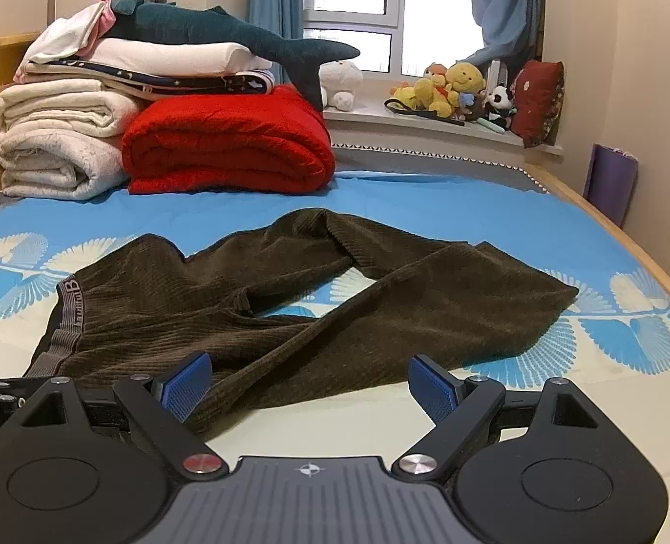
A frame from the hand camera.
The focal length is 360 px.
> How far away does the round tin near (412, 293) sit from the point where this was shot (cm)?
I'd need a view that shows the round tin, and this one doesn't.
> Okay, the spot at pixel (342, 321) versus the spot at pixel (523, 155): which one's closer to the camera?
That would be the spot at pixel (342, 321).
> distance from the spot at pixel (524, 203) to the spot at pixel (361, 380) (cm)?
They're about 88.5 centimeters apart.
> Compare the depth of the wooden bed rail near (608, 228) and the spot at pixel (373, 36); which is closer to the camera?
Should be the wooden bed rail near (608, 228).
